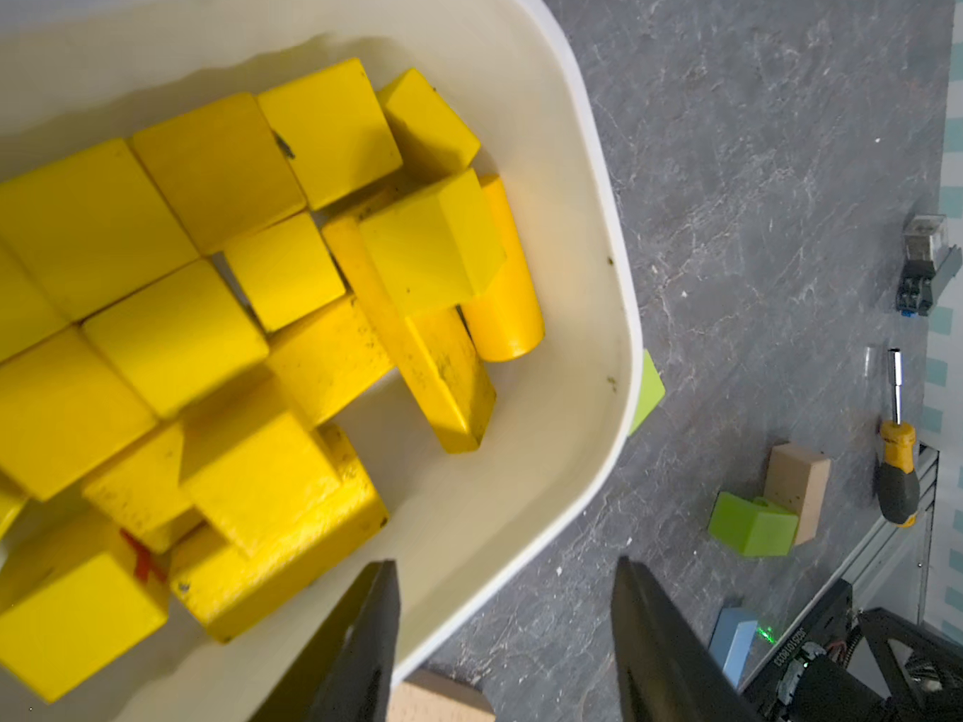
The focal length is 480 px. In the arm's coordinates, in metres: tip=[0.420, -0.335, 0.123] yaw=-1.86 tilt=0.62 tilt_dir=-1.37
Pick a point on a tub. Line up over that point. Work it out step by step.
Tub: at (552, 93)
Spot straight below the gripper: (360, 422)
Gap right in the image ≈ 0.041 m
Gap up in the image ≈ 0.101 m
Image right, in the arm's axes = (cos(yaw), sin(yaw)) = (cos(-1.86), sin(-1.86)) = (-0.285, -0.958)
Image up, in the arm's axes = (-sin(yaw), cos(yaw)) = (0.958, -0.285)
Move = gap right * image right + gap up * image up = 0.041 * (-0.285, -0.958) + 0.101 * (0.958, -0.285) = (0.085, -0.068) m
Goal = tip + move = (0.420, -0.335) + (0.085, -0.068) = (0.505, -0.403) m
Length of the move = sqrt(0.085^2 + (-0.068)^2) = 0.109 m
Lined up to begin with (within 0.02 m)? 0.109 >= 0.02, so no
